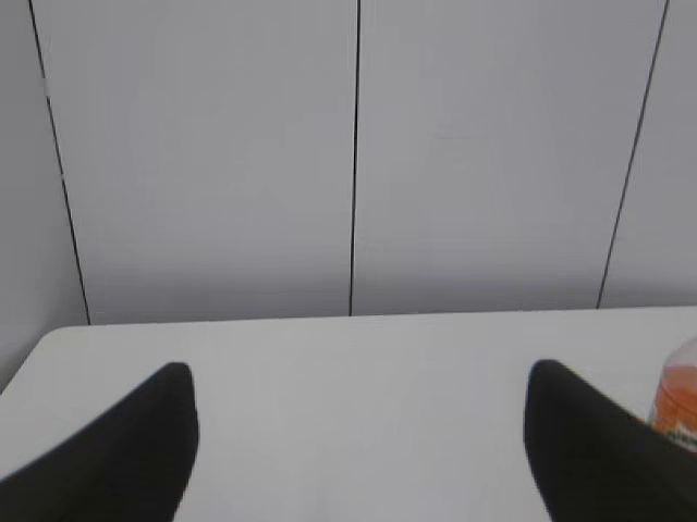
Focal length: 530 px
What's the lateral misalignment of the bottle located at (677,397) relative to the jaws in inches? Answer: right: 7 in
What is the depth gap between the gripper fingertips and the bottle located at (677,397), along the approach direction only in inches? Answer: 6 in
